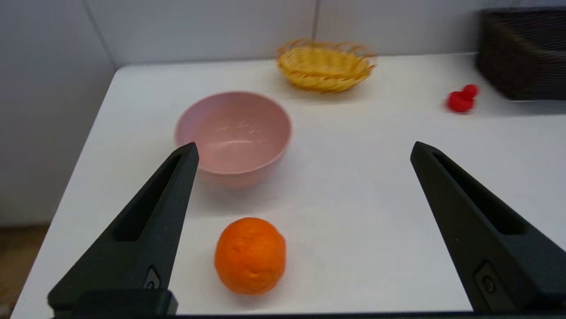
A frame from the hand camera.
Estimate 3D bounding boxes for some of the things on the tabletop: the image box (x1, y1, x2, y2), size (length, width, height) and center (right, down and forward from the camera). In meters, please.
orange fruit: [214, 218, 286, 295]; [0.066, 0.064, 0.073]; [-0.032, 0.107, 0.295] m
pink bowl: [175, 92, 292, 188]; [0.156, 0.140, 0.075]; [-0.059, -0.018, 0.396] m

